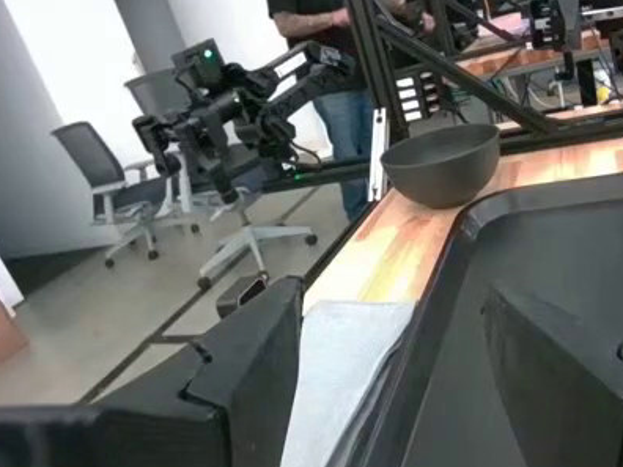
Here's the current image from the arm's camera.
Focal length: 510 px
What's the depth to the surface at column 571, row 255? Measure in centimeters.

43.0 centimeters.

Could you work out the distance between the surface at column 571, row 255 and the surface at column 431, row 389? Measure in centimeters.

18.9 centimeters.

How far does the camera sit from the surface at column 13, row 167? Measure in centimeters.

400.7 centimeters.

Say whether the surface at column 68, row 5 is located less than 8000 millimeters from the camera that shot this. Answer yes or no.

Yes.

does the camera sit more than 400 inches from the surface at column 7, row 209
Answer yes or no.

No.

